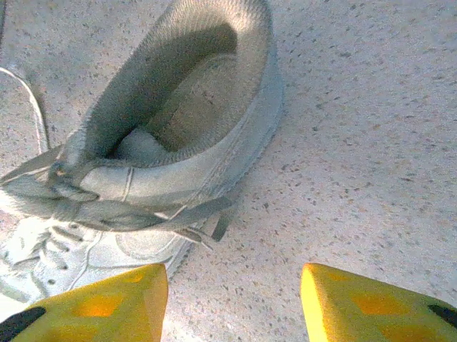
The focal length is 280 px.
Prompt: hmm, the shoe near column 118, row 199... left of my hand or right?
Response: left

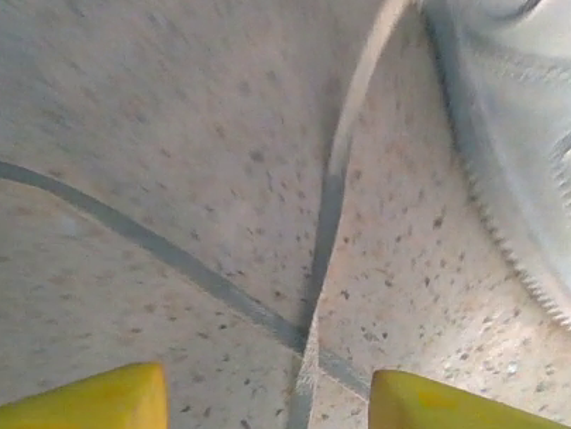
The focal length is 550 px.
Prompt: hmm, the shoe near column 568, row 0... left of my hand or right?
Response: right

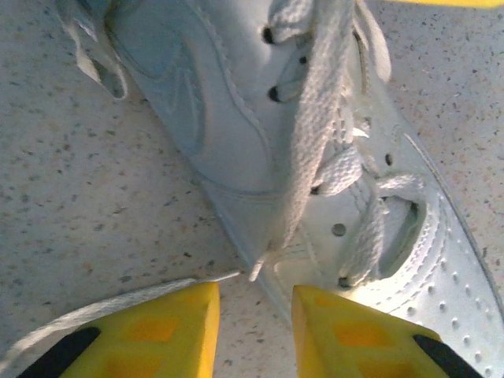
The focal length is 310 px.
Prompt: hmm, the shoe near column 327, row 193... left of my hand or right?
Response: right

